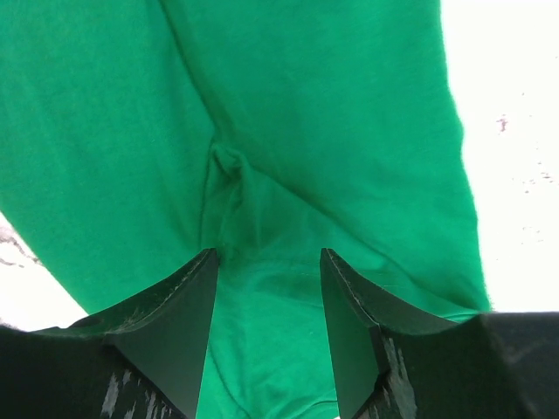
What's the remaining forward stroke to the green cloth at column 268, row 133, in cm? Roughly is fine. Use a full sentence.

Along where the gripper points, the separation between its tips and the green cloth at column 268, row 133 is 4 centimeters.

